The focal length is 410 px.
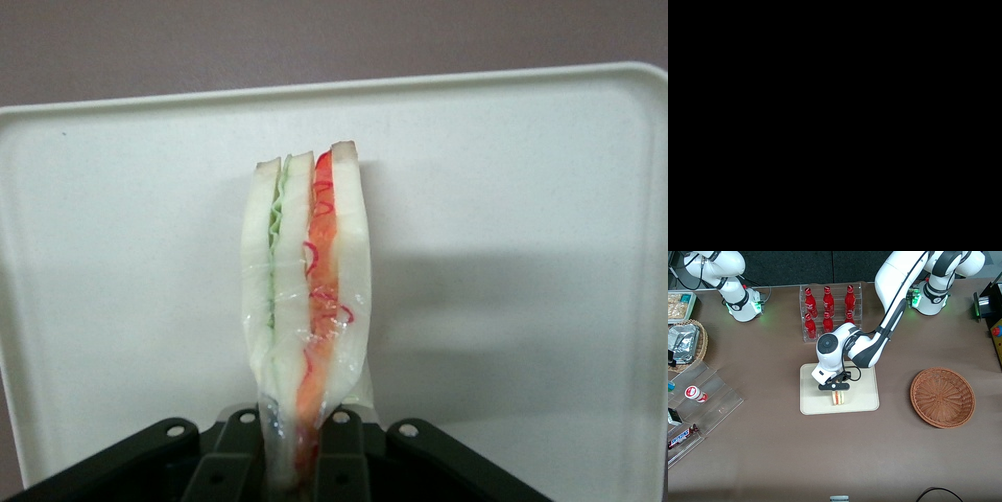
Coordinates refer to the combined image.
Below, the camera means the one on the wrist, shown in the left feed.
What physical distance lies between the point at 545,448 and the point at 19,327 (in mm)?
321

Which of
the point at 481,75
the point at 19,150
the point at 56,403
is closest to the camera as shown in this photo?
the point at 481,75

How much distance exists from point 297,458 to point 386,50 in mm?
191

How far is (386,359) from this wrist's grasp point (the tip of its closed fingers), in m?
0.08

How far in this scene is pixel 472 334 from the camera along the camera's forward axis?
0.743ft

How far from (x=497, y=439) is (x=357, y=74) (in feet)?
0.72

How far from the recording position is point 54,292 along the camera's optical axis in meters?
0.24

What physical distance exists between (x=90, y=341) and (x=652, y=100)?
335 millimetres

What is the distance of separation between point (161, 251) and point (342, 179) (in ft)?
0.42

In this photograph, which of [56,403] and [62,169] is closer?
[62,169]

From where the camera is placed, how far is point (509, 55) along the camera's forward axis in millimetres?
204

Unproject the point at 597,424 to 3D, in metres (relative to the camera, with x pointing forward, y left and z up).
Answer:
(0.231, -0.150, -0.096)

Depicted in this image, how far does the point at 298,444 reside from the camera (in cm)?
11.8

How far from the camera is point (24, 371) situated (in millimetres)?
247

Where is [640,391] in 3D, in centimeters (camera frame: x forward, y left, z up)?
(22.5, -17.0, -7.6)

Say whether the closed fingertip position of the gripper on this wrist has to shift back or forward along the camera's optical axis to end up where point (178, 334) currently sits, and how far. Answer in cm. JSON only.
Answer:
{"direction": "forward", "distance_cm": 7.4}

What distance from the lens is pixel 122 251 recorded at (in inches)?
9.12

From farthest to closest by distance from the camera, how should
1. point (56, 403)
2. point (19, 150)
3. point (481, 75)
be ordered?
point (56, 403) > point (19, 150) > point (481, 75)

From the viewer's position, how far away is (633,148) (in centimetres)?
20.7

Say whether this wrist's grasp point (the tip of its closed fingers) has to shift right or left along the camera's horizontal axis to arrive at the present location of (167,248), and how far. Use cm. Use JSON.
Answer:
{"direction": "left", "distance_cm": 8.4}

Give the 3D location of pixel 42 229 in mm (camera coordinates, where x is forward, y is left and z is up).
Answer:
(232, 170, 16)

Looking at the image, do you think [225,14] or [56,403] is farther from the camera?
[56,403]

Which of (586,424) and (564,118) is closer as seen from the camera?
(564,118)

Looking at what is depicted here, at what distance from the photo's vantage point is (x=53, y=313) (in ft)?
0.79

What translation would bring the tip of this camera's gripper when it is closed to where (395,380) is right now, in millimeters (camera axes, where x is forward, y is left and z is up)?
(69, -46, -19)

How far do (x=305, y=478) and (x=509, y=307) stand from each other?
15.4 centimetres

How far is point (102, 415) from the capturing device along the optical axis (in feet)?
0.82
